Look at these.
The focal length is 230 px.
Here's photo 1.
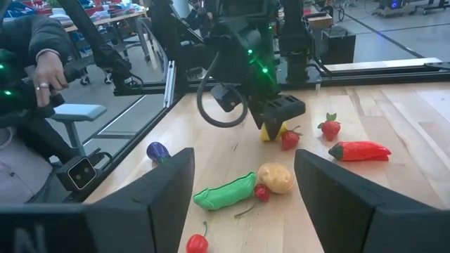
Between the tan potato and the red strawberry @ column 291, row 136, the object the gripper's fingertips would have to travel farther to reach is the red strawberry.
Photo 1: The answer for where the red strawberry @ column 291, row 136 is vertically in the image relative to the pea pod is up.
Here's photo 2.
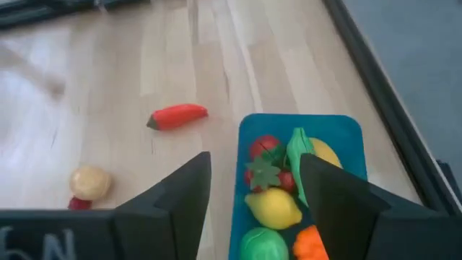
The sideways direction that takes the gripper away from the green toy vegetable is left.
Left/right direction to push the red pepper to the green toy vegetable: right.
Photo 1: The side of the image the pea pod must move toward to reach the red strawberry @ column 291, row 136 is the right.
